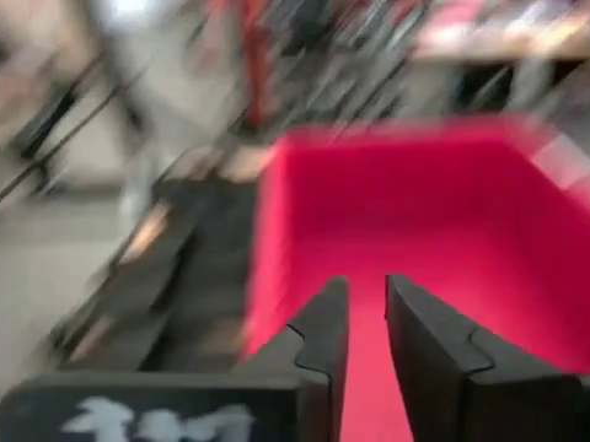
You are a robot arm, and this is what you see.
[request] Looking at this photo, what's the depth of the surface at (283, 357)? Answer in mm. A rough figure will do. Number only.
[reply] 61
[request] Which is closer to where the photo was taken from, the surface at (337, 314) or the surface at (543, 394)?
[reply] surface at (543, 394)
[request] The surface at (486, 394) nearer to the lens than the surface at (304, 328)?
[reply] yes
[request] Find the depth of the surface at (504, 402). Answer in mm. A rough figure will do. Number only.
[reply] 46
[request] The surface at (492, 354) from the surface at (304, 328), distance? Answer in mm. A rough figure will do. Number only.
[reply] 31
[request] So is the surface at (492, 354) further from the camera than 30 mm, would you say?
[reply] yes
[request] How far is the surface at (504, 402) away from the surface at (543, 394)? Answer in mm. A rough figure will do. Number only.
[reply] 8
